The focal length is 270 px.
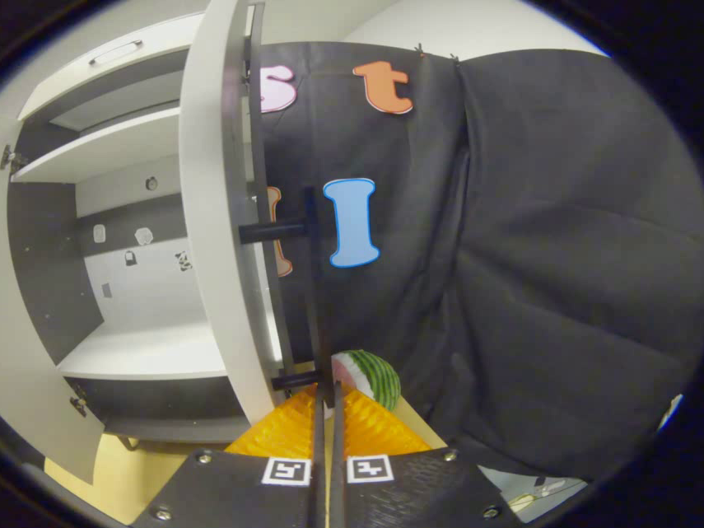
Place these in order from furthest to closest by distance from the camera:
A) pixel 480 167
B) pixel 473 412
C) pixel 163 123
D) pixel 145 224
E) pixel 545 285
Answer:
pixel 473 412, pixel 480 167, pixel 545 285, pixel 145 224, pixel 163 123

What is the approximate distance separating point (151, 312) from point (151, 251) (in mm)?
161

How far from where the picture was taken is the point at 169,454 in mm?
366

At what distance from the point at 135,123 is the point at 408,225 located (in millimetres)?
744

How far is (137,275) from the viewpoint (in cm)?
43.8

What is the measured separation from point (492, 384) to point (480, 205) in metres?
0.734

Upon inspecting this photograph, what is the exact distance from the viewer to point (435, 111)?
28.86 inches

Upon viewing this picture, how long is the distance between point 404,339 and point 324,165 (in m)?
0.727

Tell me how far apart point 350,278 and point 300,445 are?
2.437 feet

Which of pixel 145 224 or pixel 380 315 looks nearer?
pixel 145 224

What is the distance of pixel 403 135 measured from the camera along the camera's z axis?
0.747 metres

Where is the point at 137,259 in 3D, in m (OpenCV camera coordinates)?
(-0.458, -0.019, 0.430)

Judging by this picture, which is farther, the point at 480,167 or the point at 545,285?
the point at 480,167

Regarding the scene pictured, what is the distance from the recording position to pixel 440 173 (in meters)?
0.762

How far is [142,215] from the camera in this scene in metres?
0.416

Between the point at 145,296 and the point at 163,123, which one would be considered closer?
the point at 163,123

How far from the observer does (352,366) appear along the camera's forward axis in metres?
0.644

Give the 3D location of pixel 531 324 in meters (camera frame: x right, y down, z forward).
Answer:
(0.563, 0.199, 0.664)

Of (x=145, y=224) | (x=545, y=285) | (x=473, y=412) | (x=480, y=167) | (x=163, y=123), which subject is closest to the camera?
(x=163, y=123)

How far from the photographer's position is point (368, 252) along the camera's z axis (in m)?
0.803

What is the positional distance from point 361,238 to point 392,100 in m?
0.546

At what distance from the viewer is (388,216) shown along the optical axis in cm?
79.1

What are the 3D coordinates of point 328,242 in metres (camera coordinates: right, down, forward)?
(-0.067, -0.072, 0.770)
